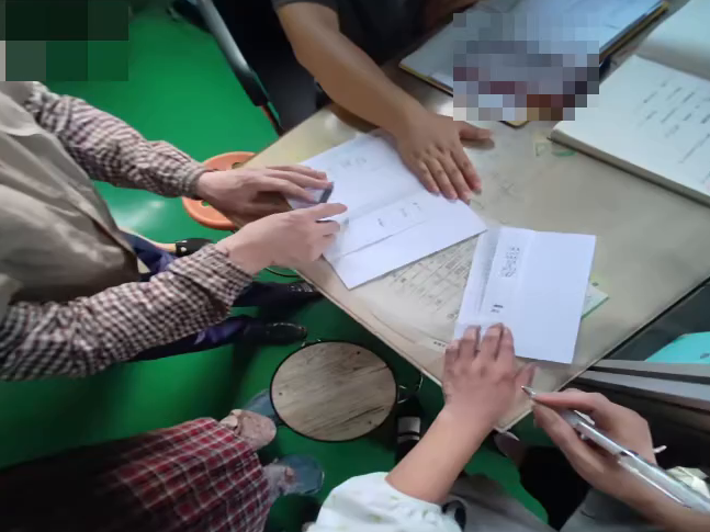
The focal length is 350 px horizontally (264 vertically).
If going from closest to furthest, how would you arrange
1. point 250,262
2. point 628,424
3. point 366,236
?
1. point 628,424
2. point 250,262
3. point 366,236

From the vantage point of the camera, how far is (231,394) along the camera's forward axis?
1.199 metres

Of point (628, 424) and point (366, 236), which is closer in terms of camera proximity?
point (628, 424)

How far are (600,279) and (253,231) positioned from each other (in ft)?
1.394

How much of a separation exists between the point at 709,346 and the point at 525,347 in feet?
0.563

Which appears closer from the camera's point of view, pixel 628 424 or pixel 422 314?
pixel 628 424

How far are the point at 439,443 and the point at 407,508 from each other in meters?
0.075

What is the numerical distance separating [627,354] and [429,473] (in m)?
0.298

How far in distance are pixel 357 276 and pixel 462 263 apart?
5.50 inches

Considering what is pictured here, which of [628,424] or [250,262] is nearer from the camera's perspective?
[628,424]

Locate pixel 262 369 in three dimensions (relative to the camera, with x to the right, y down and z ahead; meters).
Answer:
(-0.311, 0.468, 1.153)

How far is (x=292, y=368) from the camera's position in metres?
0.732

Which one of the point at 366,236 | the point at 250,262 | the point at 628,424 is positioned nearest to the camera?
the point at 628,424

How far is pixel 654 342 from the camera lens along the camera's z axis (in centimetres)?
36.5

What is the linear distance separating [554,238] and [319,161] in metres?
0.353

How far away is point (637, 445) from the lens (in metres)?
0.201

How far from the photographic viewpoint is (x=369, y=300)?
0.454 meters

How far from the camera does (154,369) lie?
1.278 metres

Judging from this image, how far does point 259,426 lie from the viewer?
39.98 inches

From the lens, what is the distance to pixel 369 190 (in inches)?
20.21

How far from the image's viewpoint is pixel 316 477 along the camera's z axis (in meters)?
0.971

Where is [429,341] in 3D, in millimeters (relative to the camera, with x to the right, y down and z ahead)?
(93, 124, 412)

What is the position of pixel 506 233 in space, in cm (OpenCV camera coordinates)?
(19.6, -5.3, 44.6)
